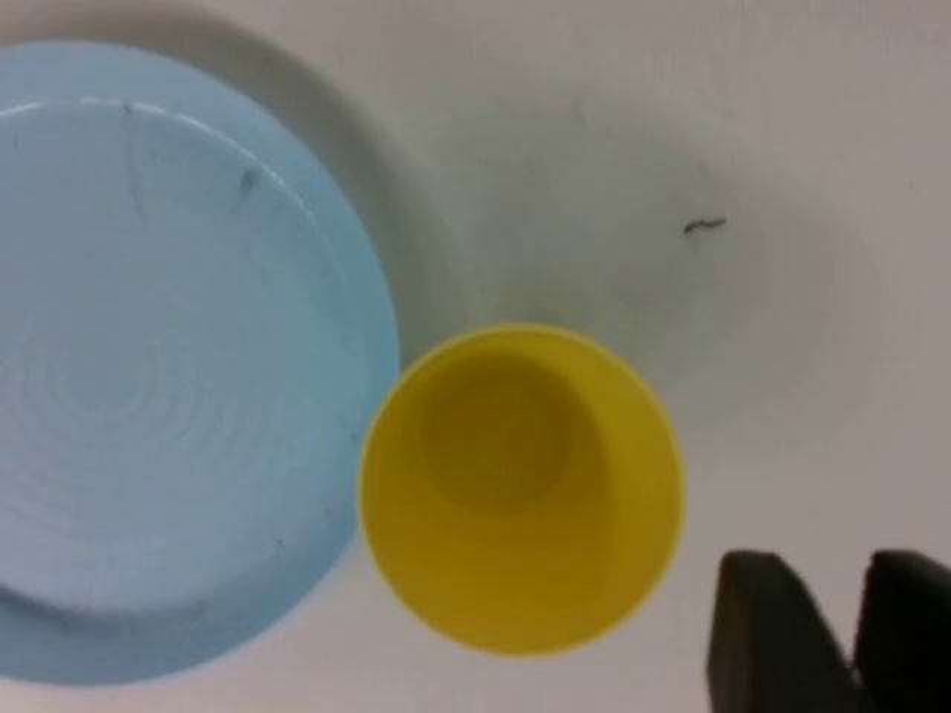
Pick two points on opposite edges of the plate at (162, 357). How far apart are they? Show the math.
Real size ≈ 17.3 cm
Edge pixels: (198, 124), (198, 661)
Size in the image = 661 − 124 = 537 px
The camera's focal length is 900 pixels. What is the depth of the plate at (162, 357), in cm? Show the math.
Distance from the camera = focal length × real size / size in the image = 900 × 17.3 / 537 = 29.0 cm
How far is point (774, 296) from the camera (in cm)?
30.8
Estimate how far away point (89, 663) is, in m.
0.294
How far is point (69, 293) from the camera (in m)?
0.287
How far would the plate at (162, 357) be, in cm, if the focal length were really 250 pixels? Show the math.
Distance from the camera = focal length × real size / size in the image = 250 × 17.3 / 537 = 8.1 cm
